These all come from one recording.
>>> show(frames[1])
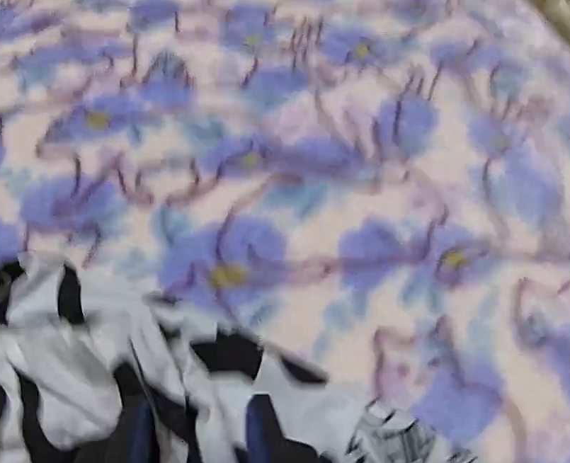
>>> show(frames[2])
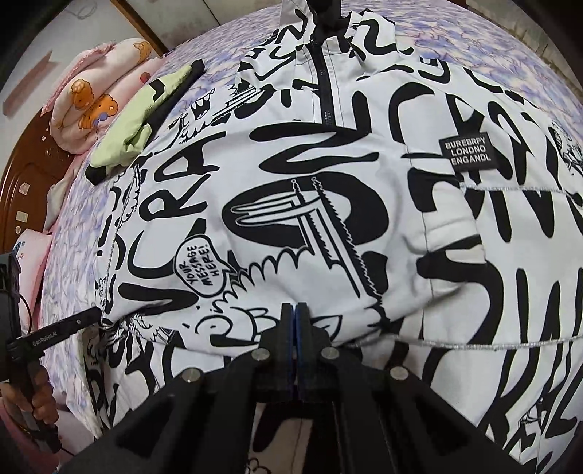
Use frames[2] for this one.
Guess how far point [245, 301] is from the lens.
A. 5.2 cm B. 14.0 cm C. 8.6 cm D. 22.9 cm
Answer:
B
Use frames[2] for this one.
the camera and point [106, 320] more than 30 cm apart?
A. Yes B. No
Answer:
B
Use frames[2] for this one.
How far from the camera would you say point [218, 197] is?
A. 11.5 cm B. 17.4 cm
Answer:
B
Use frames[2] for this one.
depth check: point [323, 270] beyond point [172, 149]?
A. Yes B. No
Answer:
B
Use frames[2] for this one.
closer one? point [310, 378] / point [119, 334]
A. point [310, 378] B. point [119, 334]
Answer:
A
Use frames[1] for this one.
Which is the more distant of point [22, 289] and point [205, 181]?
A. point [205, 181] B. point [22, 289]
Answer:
A
